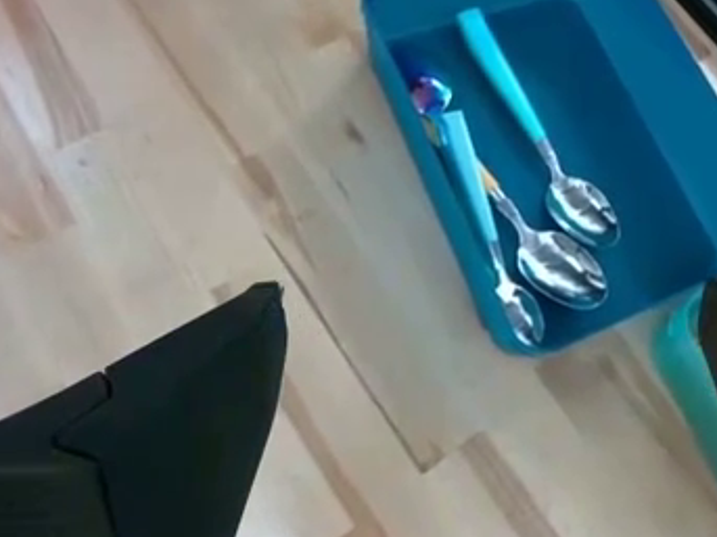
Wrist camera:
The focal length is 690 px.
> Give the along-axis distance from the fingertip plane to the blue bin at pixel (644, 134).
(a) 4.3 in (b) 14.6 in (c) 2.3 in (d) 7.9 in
(b) 14.6 in
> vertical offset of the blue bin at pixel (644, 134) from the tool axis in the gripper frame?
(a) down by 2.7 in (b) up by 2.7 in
(a) down by 2.7 in
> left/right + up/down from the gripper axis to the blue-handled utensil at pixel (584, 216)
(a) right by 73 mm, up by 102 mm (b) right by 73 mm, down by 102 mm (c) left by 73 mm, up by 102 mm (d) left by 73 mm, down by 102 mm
(b) right by 73 mm, down by 102 mm
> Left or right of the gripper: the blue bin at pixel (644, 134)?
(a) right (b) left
(a) right
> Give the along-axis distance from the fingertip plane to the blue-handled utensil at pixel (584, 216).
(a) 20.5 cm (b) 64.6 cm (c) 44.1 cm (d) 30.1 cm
(d) 30.1 cm
